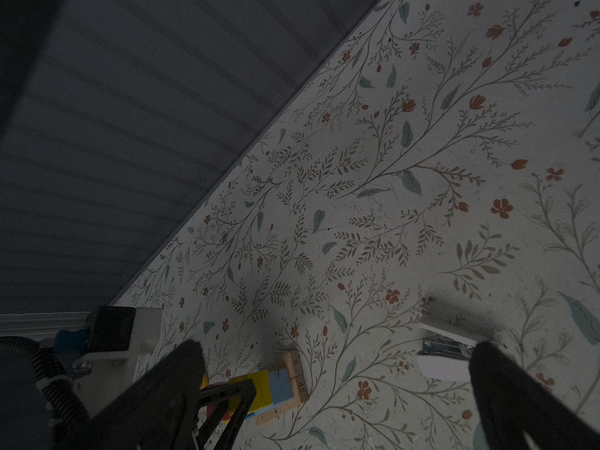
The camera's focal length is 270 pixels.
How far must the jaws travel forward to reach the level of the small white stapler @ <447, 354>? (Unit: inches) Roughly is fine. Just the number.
3
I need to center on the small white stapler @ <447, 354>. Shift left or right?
right
